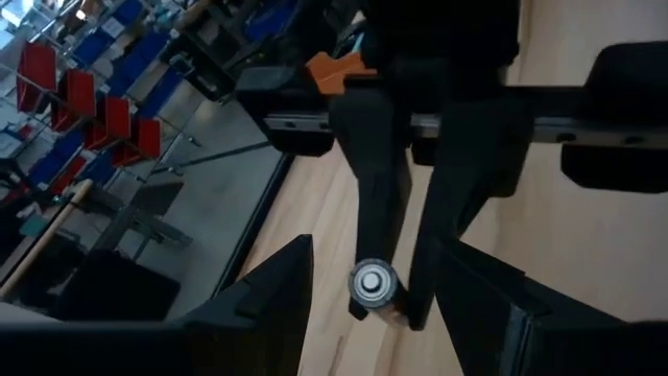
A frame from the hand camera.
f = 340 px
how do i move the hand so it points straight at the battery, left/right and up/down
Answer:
0.2 cm right; 0.2 cm down.
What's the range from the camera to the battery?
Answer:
9.2 cm.
